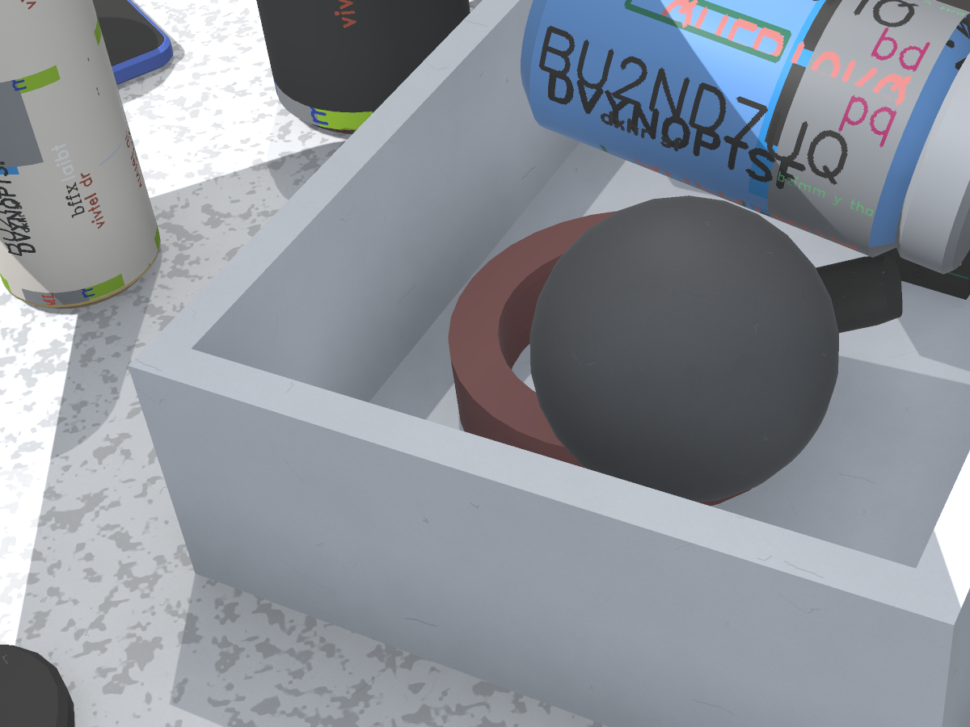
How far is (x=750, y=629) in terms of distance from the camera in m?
0.36

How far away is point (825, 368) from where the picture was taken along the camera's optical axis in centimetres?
39.2

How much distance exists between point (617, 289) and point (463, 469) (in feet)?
0.17

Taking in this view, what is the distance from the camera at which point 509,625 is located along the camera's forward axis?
40.3cm

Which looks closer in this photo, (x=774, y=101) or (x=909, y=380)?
(x=774, y=101)

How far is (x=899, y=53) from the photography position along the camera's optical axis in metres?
0.41

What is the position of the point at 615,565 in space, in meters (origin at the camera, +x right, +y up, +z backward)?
(0.028, -0.043, -0.368)

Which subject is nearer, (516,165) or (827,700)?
(827,700)

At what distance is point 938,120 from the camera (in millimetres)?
404

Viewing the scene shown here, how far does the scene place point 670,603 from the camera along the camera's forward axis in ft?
1.21

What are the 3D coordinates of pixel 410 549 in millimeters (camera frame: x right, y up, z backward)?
(-18, -44, -403)

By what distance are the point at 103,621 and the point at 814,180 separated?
215mm

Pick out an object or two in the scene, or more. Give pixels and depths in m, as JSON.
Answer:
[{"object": "ball", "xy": [685, 348], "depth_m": 0.376}]

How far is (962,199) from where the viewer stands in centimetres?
40.4

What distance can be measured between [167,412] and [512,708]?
110 mm

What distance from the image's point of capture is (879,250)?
433 mm

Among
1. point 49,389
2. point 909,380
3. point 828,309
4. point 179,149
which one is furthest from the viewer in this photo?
point 179,149

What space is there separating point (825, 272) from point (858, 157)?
0.153 feet
